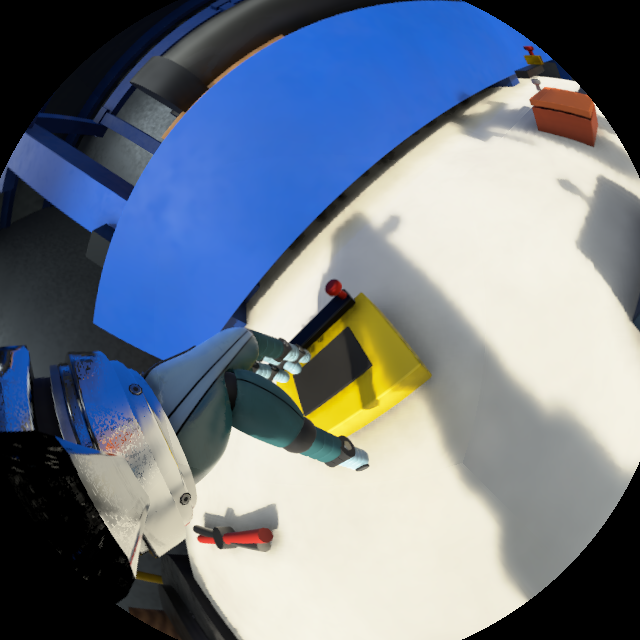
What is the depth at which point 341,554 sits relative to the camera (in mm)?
111

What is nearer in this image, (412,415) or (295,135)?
(412,415)

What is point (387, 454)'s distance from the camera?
0.15m

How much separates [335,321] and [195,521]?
1.900 ft

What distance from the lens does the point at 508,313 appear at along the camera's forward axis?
12.6 centimetres

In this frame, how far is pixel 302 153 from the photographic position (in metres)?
0.25

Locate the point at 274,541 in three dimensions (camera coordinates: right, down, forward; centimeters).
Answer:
(-5.8, 28.0, 15.6)

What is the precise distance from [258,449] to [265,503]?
82 mm

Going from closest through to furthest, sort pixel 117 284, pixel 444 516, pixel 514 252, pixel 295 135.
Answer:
pixel 444 516
pixel 514 252
pixel 295 135
pixel 117 284

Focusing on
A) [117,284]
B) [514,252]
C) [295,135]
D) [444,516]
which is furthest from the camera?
[117,284]

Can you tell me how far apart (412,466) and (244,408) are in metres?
0.14

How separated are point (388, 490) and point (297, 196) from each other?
1.250 ft

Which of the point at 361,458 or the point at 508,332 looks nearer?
the point at 361,458

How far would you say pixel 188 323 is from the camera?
360 millimetres

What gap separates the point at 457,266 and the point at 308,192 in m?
0.24

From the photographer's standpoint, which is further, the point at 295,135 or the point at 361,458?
the point at 295,135

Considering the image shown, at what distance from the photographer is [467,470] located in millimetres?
99

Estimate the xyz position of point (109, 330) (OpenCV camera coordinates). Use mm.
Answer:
(-457, 23, 294)

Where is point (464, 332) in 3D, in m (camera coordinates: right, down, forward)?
(0.124, 0.011, 0.151)

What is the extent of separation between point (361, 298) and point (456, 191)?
219 millimetres

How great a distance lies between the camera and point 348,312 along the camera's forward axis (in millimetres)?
205

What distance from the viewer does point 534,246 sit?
0.12 m

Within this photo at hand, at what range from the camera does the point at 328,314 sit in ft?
0.66
